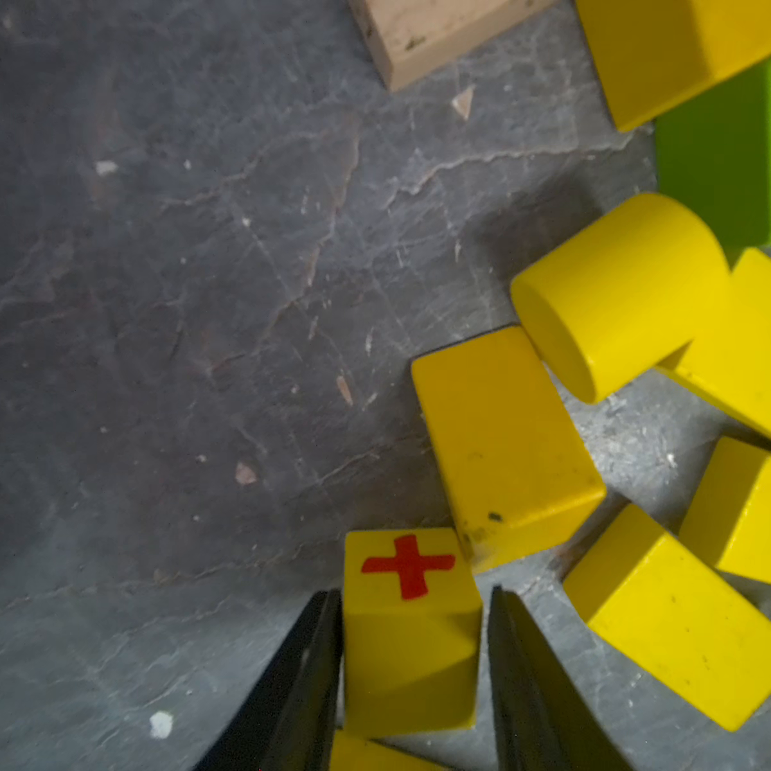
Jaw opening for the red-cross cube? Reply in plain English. Side to side, the width of the red-cross cube is about 2.7 centimeters.
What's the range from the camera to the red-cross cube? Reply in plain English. The estimated depth of the red-cross cube from the camera is 8.7 centimeters.
